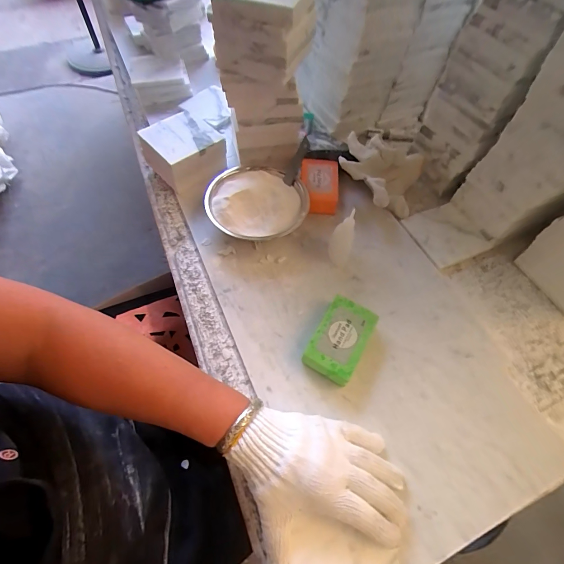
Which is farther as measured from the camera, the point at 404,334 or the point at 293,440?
the point at 404,334

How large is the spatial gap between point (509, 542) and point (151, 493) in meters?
1.192

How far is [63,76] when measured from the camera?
202.1cm

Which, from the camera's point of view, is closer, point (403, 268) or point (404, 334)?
point (404, 334)

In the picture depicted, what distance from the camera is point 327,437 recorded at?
31.6cm

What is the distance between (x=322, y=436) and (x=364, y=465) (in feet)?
0.169

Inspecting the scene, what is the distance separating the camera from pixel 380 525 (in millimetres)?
290

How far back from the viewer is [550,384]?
401 millimetres

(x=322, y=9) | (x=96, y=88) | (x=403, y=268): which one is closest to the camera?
(x=403, y=268)

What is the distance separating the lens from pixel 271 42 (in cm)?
40.9

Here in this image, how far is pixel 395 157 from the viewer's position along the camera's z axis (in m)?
0.513

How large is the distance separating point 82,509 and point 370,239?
46.3 centimetres

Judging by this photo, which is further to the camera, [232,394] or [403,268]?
[403,268]

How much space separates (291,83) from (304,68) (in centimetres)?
23.9

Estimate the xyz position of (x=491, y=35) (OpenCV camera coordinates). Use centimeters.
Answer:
(25.4, -29.9, 39.4)

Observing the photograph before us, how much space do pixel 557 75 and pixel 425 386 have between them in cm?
36.9

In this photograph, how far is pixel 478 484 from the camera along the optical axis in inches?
13.26

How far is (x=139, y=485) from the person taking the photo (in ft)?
1.265

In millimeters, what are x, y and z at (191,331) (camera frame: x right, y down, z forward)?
(-121, 66, 434)

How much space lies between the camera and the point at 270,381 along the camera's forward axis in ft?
1.269

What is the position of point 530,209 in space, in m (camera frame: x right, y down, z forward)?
(0.331, -0.096, 0.432)

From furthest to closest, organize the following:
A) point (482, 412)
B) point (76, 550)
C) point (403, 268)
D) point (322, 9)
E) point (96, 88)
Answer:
1. point (96, 88)
2. point (322, 9)
3. point (403, 268)
4. point (482, 412)
5. point (76, 550)

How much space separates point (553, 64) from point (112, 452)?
2.115 ft
